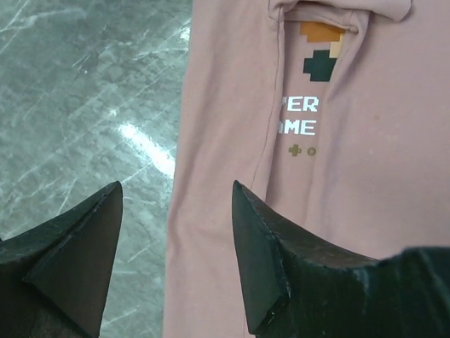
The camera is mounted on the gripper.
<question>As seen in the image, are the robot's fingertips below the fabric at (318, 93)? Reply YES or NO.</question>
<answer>YES.</answer>
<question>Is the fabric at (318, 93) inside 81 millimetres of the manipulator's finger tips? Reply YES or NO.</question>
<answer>NO.</answer>
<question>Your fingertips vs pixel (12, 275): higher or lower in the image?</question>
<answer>Higher.</answer>
